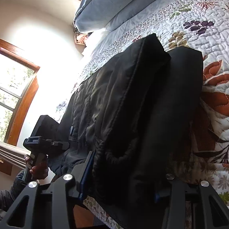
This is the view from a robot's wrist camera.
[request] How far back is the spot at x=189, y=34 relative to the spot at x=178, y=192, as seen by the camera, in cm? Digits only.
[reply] 12.1
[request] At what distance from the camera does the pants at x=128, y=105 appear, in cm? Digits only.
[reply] 8.8
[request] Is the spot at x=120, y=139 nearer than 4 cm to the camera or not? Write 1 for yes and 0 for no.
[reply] 0
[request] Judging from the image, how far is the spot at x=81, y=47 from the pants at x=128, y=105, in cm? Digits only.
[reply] 230.1
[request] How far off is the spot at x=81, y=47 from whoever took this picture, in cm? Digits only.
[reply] 194.5
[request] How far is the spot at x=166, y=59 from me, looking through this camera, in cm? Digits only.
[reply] 10.6
